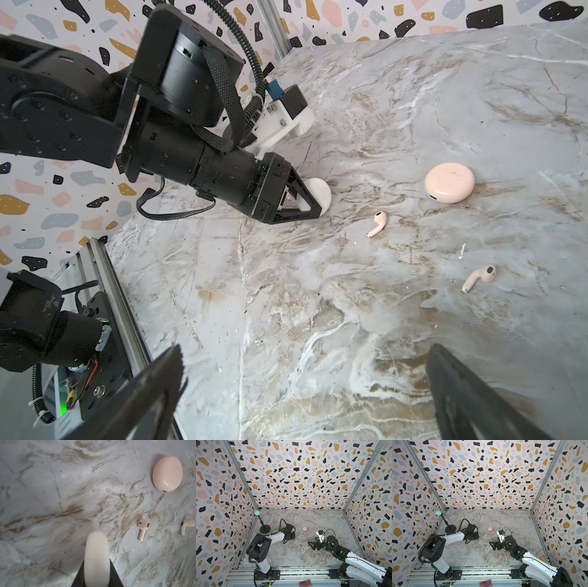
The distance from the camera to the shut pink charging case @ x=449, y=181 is 0.27 m.
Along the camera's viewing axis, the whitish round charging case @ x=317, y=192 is 0.33 m out.
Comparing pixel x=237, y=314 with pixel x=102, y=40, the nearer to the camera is pixel x=237, y=314.
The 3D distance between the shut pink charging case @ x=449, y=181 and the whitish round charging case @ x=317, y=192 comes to 0.16 m.
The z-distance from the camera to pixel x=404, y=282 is 0.25 m.
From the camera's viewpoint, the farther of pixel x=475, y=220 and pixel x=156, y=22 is pixel x=475, y=220.
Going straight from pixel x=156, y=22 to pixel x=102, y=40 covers 0.52 m.
